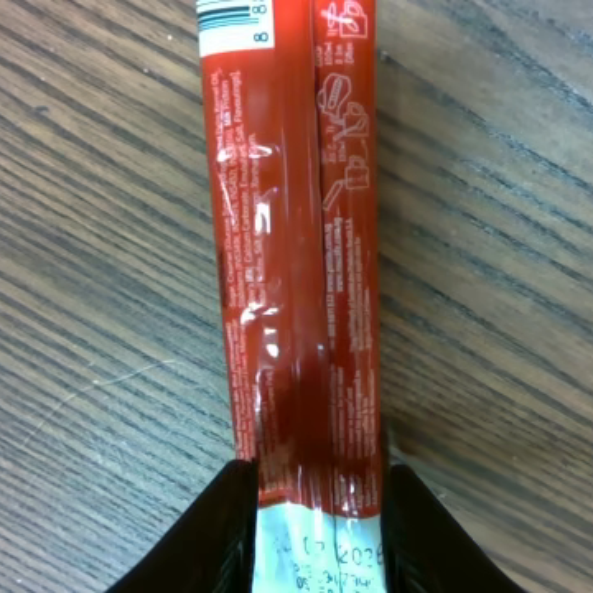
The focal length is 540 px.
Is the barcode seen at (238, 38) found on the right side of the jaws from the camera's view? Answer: No
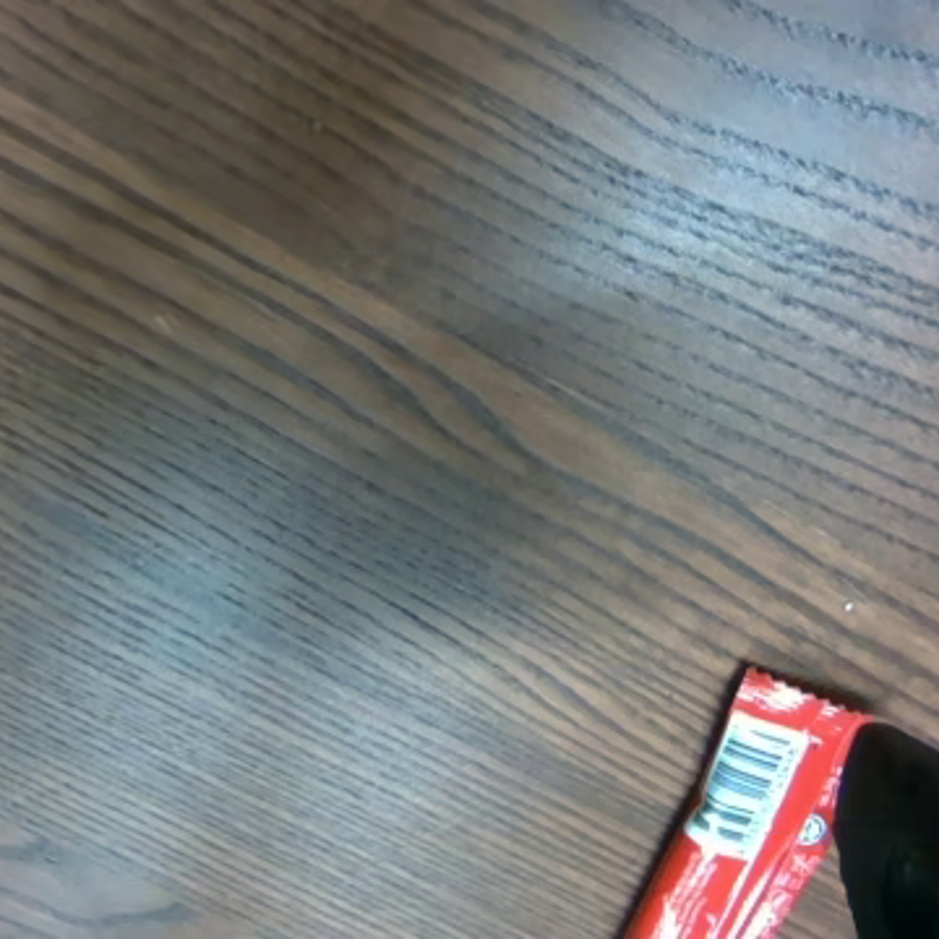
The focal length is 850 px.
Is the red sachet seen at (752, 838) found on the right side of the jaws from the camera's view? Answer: Yes
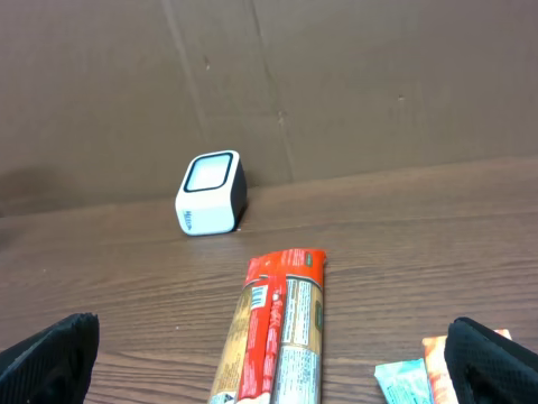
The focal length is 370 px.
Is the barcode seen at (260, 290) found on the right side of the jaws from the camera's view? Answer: No
